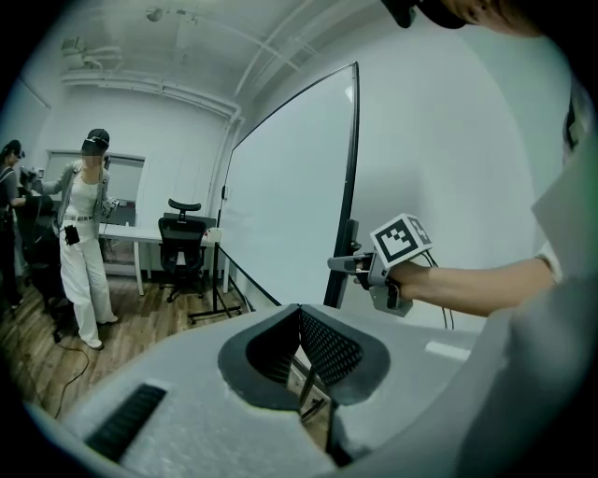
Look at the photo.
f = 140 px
Q: Quick one: depth of pixel (x=249, y=305)?
(1) 0.845 meters
(2) 0.459 meters
(3) 0.249 meters
(4) 1.555 meters
A: (4)
Q: Is the board located at (x=279, y=205) farther from the camera than pixel (x=350, y=235)?
(1) No
(2) Yes
A: (2)
Q: distance camera pixel (x=302, y=112)
(1) 0.430 meters
(2) 0.235 meters
A: (1)
Q: Please estimate how far pixel (x=372, y=153) lies from the board located at (x=279, y=205).
(1) 0.598 meters
(2) 0.302 meters
A: (1)
Q: Pixel (x=277, y=221) vs pixel (x=372, y=153): is the first one nearer the camera?
(1) Yes
(2) No
A: (1)
Q: Which has the larger depth value, pixel (x=249, y=223) or pixel (x=181, y=241)?
(1) pixel (x=181, y=241)
(2) pixel (x=249, y=223)
A: (1)
Q: what's the real distance pixel (x=350, y=235) to pixel (x=277, y=221)
(1) 0.759 meters
(2) 0.449 meters
(3) 1.283 meters
(4) 0.266 meters
A: (4)
